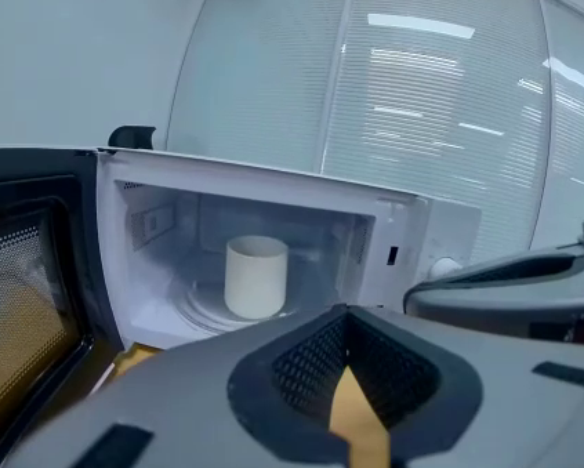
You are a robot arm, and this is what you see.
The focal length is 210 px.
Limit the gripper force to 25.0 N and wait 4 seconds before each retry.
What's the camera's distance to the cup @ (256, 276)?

Somewhere near 10.5 inches.

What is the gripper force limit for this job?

The gripper force limit is 25.0 N.

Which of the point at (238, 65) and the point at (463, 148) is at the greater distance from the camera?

Farther: the point at (238, 65)

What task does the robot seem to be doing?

Putting in or taking out a cup

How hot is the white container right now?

Can't tell from the photo.

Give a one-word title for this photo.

Microwave

